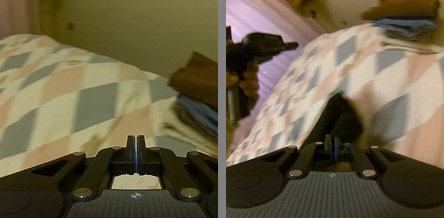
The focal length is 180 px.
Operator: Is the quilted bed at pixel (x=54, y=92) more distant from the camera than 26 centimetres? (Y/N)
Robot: Y
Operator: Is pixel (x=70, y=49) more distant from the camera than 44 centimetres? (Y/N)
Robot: Y
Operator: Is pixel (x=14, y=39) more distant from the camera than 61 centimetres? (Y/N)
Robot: Y
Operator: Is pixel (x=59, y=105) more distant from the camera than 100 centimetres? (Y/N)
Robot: N
